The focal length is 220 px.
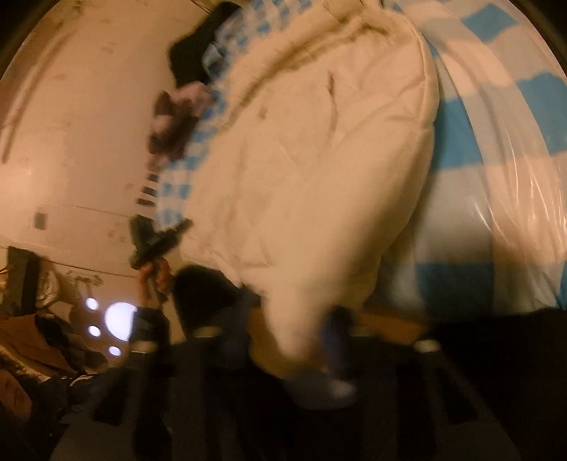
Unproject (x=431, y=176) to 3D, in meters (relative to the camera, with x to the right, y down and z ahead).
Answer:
(0.091, -0.037, 0.109)

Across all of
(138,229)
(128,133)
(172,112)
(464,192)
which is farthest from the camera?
(128,133)

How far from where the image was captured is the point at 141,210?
91.5cm

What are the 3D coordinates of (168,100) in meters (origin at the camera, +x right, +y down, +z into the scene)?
(-0.462, -0.548, 0.653)

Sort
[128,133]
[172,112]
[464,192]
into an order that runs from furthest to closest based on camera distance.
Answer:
[128,133] > [172,112] > [464,192]

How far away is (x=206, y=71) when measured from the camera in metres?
0.76

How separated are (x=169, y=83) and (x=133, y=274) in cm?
105.1

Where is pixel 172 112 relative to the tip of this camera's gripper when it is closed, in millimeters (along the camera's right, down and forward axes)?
(-441, -531, 547)

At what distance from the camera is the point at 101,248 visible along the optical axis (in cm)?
81.6

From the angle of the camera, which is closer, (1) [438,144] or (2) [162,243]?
(1) [438,144]

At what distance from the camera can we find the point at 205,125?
0.73 metres

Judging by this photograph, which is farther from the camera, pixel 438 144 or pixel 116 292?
pixel 116 292

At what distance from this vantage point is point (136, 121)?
0.82 m

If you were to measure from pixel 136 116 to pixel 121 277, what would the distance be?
0.85 meters

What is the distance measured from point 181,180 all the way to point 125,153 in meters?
0.48

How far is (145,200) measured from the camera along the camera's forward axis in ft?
2.94

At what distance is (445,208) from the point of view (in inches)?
3.98

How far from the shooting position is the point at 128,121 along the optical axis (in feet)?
2.61

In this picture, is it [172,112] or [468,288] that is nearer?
[468,288]

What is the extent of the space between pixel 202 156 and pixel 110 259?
2.401 ft

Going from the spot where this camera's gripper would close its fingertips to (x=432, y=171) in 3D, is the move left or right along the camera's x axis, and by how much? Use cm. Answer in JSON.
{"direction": "right", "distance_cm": 9.1}

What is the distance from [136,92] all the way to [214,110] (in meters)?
0.58

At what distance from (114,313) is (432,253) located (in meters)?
1.34

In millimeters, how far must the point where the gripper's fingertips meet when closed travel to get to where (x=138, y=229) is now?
459

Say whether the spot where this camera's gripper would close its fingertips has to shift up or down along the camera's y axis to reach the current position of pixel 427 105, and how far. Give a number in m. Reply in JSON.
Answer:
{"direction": "up", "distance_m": 0.117}

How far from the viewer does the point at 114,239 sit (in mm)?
854

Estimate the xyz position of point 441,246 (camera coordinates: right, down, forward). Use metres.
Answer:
(0.094, 0.006, 0.106)
